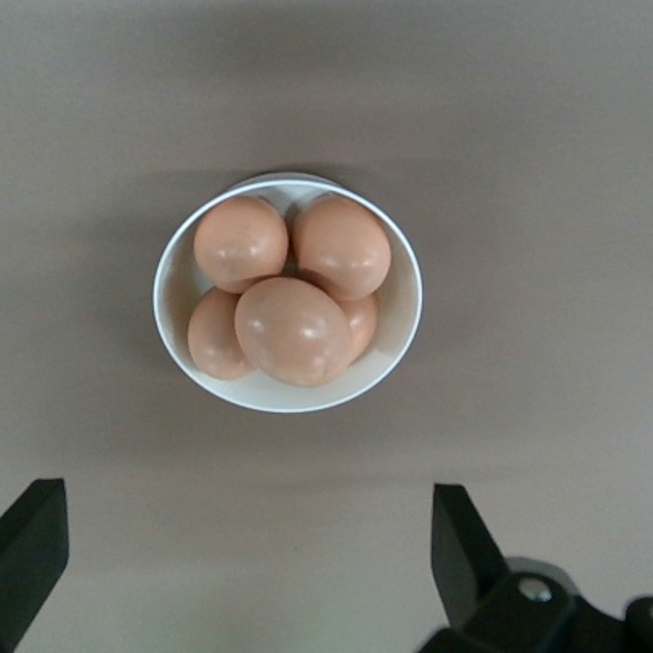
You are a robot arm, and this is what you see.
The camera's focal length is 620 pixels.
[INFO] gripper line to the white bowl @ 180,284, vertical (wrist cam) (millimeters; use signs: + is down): -38
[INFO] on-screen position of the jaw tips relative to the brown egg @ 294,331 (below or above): below
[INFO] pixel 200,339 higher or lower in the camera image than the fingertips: higher
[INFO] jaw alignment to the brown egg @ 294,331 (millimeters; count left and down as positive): (-11, -26)
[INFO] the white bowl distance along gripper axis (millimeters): 129
